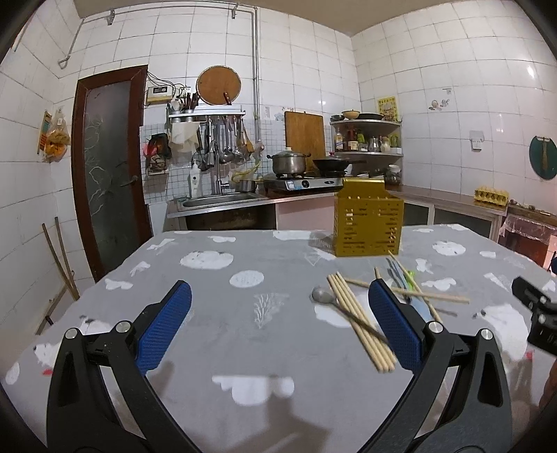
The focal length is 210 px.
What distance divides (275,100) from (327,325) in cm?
188.1

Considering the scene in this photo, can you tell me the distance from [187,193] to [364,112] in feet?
6.90

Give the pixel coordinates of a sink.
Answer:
[219,202]

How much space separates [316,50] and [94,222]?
2674mm

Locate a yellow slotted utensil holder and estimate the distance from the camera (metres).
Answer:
[367, 225], 0.432 metres

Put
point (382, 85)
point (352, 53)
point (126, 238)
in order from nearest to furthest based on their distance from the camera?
1. point (126, 238)
2. point (382, 85)
3. point (352, 53)

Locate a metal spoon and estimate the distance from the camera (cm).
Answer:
(322, 295), 30.4 cm

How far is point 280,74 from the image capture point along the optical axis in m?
1.65

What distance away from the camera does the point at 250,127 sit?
5.381 feet

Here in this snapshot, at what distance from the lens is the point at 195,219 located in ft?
3.75

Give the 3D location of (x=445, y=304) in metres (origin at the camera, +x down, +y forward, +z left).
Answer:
(0.127, 0.239, -0.259)

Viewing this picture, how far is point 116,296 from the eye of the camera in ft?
0.91

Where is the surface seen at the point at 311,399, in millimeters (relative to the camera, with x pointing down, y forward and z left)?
(162, 145, -30)

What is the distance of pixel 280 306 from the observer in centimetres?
29.7

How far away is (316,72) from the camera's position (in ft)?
5.95

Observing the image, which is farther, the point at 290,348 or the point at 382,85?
the point at 382,85

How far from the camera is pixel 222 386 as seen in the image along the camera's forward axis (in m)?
0.16

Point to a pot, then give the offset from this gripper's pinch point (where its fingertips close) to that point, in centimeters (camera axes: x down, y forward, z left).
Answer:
(289,164), offset (-43.1, 132.2, -7.6)

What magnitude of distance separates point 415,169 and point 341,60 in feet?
4.95

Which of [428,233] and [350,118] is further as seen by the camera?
[350,118]

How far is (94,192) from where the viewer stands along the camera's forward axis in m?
1.18
